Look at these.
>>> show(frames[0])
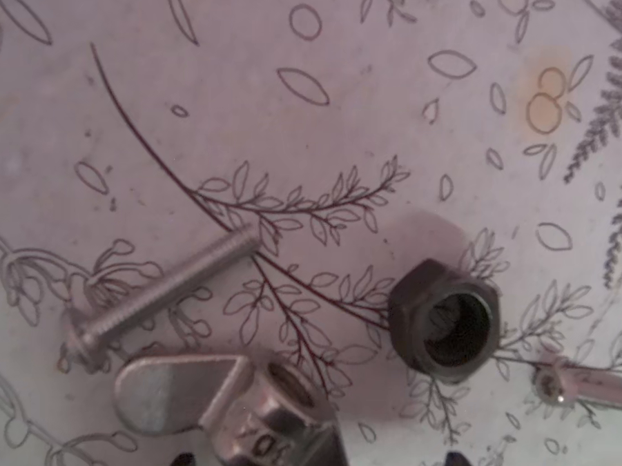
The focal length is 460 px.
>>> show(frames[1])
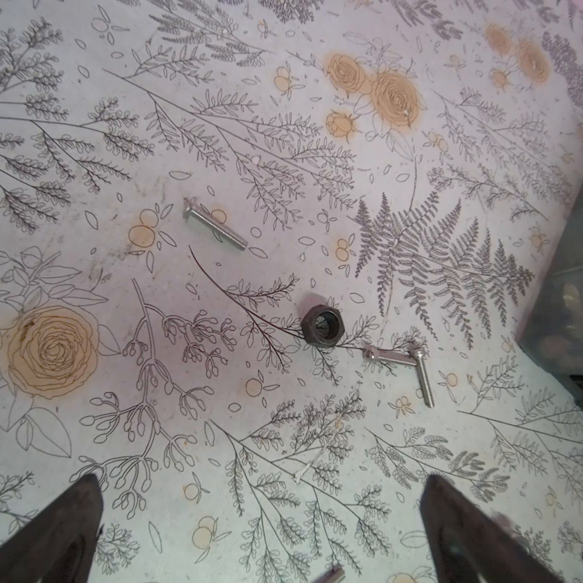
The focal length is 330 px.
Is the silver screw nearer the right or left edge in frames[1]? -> Left
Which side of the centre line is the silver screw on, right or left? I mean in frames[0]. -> Left
